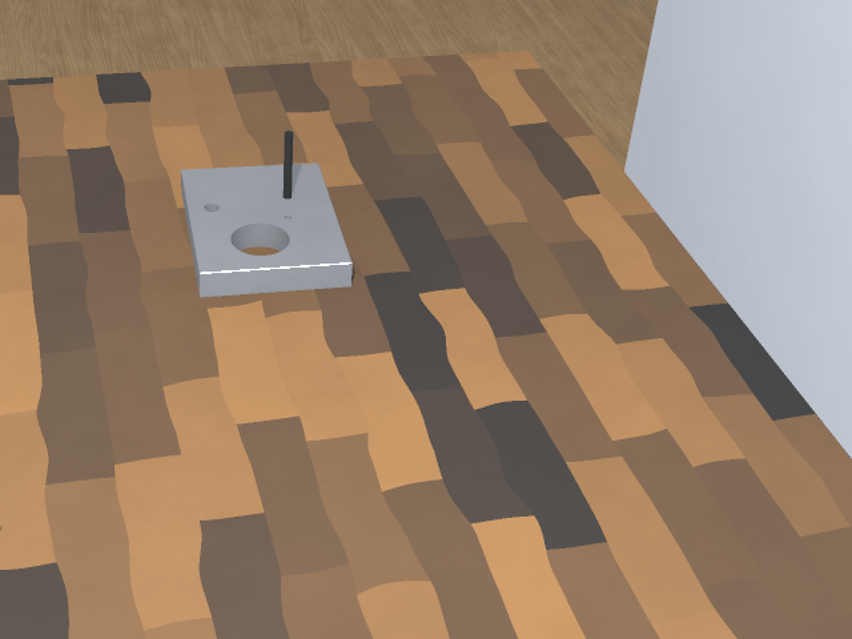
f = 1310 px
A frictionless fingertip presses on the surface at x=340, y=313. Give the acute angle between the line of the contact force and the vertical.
0 deg
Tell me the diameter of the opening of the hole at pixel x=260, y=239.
3 centimeters
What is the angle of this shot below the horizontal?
37 deg
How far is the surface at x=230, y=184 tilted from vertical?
90 deg
